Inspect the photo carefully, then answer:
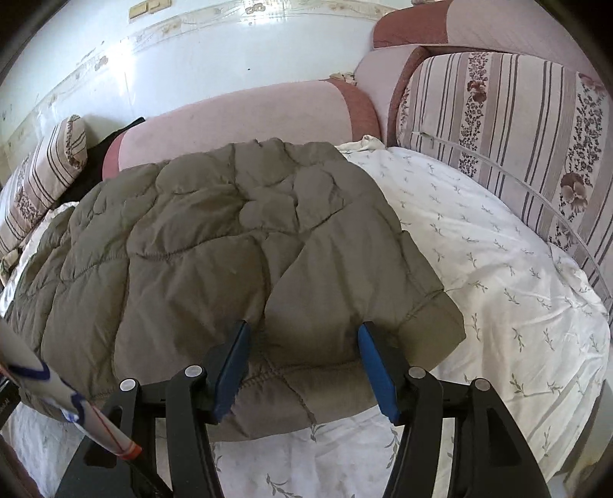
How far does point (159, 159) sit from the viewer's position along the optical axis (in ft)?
1.53

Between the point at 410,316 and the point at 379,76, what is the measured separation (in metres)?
0.77

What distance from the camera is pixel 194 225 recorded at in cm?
15.8

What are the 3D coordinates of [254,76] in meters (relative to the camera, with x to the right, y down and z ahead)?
(-0.170, -0.658, 0.621)

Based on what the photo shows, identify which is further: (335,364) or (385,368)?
(335,364)

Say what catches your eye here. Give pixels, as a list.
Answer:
- cushion [498,126]

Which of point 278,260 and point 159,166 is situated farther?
point 159,166

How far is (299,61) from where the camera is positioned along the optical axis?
61.4cm

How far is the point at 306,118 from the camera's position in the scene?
0.52 metres

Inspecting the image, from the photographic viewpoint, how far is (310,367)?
0.363 feet

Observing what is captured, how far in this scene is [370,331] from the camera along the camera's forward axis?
103 mm

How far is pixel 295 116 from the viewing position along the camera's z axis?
509mm

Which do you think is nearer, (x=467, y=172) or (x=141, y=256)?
(x=141, y=256)

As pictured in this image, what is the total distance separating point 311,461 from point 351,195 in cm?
20.4

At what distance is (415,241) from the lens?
0.872 feet

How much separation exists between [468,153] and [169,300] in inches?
21.59

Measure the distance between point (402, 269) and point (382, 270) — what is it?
0.041 feet

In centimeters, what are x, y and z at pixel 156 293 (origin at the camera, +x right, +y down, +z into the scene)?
(-8.7, 1.8, 12.1)
